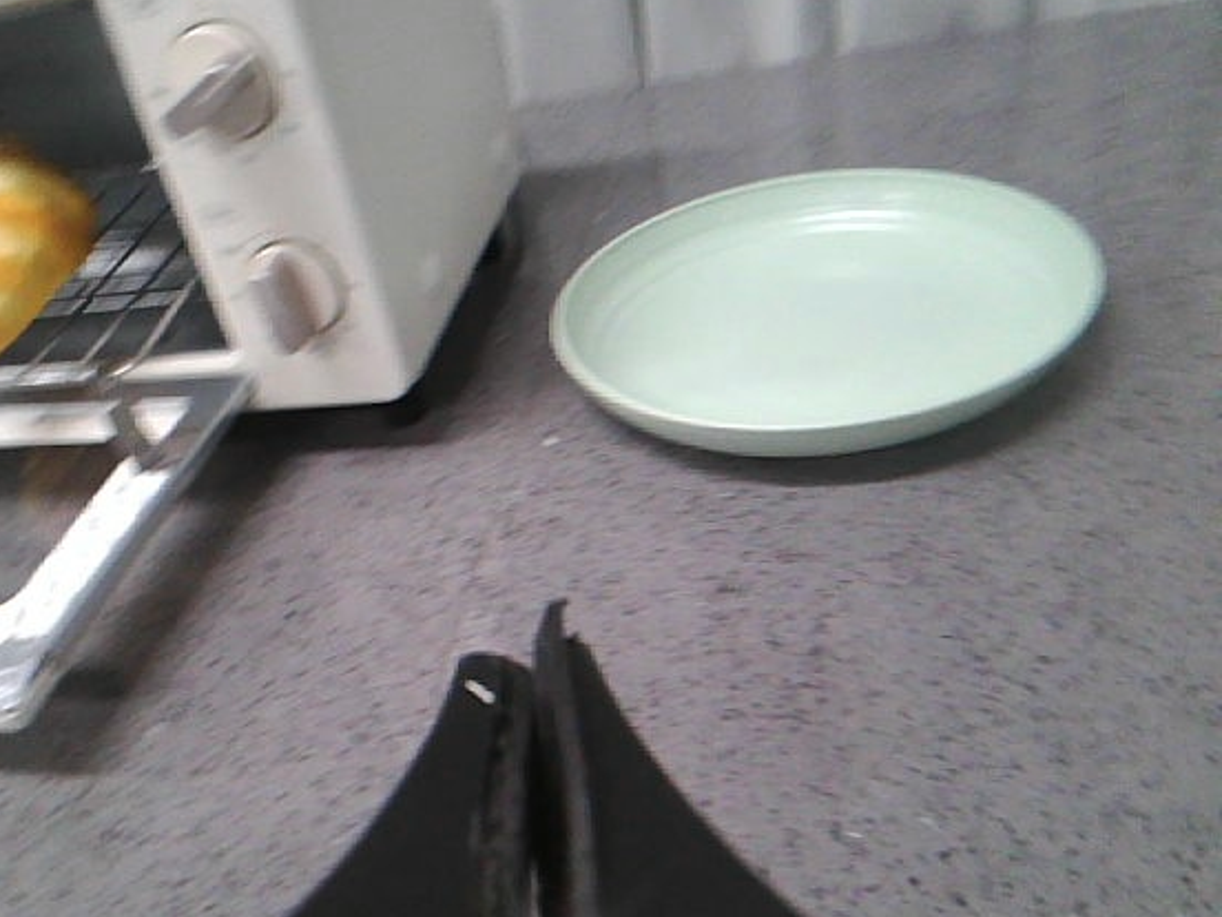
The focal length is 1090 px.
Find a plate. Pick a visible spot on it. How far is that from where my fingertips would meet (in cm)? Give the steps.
Where the fingertips would meet: pixel (534, 734), depth ≈ 11.7 cm
Plate: pixel (846, 311), depth ≈ 43.6 cm
Forward = object depth − fingertip depth = 43.6 − 11.7 = 31.9 cm
Right of the fingertips ≈ 13.3 cm
Down from the fingertips ≈ -8.1 cm
Distance = √(forward² + right² + down²) = √(31.9² + 13.3² + (-8.1)²) = 35.5 cm
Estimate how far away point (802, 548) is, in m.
0.339
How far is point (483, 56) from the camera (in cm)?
50.6
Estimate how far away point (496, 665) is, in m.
0.109
